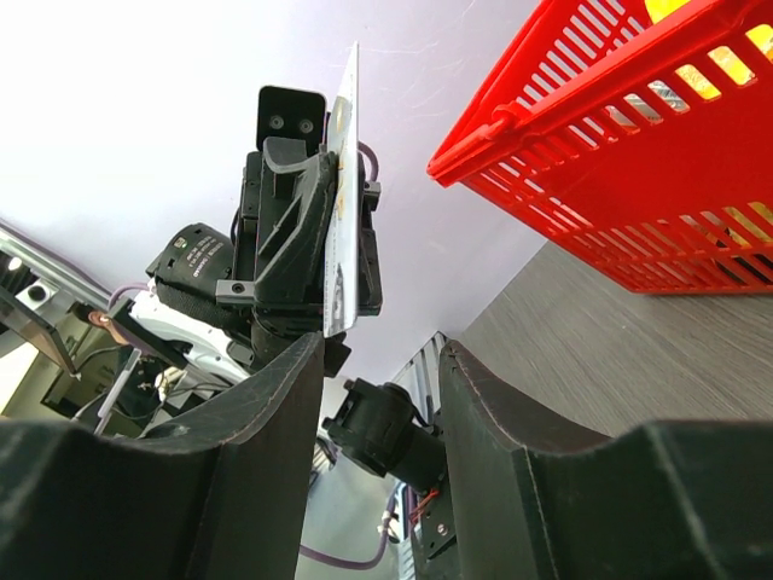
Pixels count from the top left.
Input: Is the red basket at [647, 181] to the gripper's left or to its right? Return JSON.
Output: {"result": "right"}
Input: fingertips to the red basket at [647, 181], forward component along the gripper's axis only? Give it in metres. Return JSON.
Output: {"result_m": 0.155}
